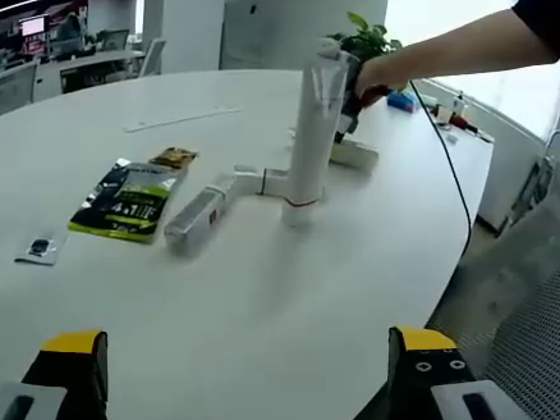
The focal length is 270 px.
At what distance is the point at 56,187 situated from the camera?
0.980 ft

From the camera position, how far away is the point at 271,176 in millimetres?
347

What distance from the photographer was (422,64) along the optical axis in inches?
12.14

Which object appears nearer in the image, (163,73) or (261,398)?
(261,398)

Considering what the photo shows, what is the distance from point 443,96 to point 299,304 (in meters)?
2.382

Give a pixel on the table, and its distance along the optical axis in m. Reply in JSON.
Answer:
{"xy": [219, 324], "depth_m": 0.205}

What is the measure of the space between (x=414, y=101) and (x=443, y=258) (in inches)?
41.92

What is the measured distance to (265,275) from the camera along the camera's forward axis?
0.837 ft

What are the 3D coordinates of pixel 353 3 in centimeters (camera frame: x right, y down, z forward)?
(79.9, -202.7, 204.1)

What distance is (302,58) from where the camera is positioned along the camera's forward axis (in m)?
2.700

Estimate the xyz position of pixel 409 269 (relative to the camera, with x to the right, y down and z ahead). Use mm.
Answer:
(156, 70, 292)

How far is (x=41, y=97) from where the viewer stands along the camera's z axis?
4.464 feet

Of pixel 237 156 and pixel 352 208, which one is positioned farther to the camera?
pixel 237 156

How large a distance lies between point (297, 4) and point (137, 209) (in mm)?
3164

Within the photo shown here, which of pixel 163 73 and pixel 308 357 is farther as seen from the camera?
pixel 163 73

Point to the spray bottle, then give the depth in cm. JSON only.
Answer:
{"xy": [316, 132], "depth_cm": 25.0}

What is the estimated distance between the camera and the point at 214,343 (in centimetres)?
19.0

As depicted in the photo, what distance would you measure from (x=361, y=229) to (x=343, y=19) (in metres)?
2.745

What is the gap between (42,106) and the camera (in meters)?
0.595
